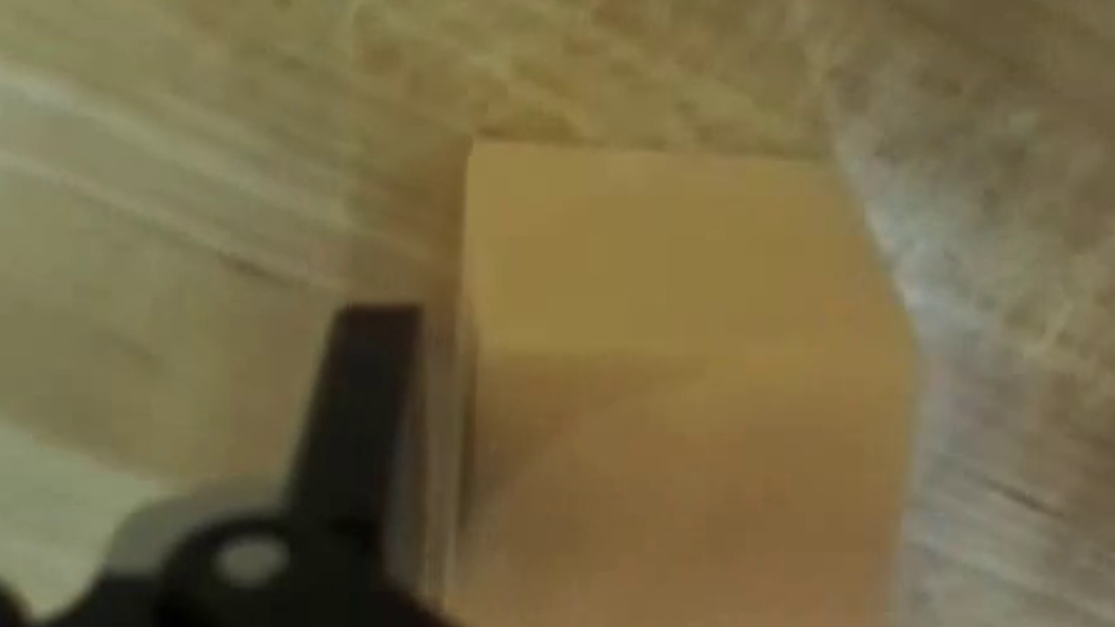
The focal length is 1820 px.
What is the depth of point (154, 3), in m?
0.166
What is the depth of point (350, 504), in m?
0.124
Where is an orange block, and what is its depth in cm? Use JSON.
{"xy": [670, 506], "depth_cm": 14.4}
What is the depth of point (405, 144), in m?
0.174
